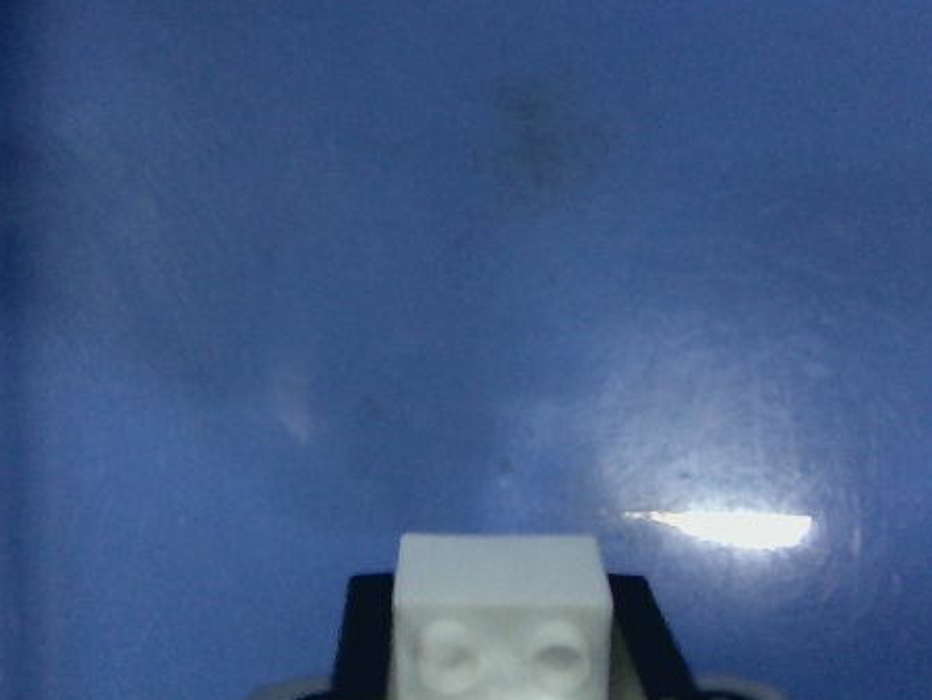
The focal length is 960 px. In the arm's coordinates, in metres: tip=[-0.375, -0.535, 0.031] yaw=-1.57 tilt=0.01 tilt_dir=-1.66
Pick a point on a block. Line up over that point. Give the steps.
Block: at (502, 618)
Going straight down, the gripper lands at: (506, 625)
Error right in the picture ≈ -0.002 m
Error up in the picture ≈ 0.013 m
Picture right, in the arm's axes = (cos(yaw), sin(yaw)) = (cos(-1.57), sin(-1.57)) = (0.001, -1.000)
Picture up, in the arm's axes = (-sin(yaw), cos(yaw)) = (1.000, 0.001)
Move = error right · picture right + error up · picture up = -0.002 · (0.001, -1.000) + 0.013 · (1.000, 0.001) = (0.013, 0.002) m
Target = tip + move = (-0.375, -0.535) + (0.013, 0.002) = (-0.362, -0.533) m
Distance to move = √(0.013² + 0.002²) = 0.013 m
Lined up already (within 0.02 m)? 0.013 < 0.02, so yes
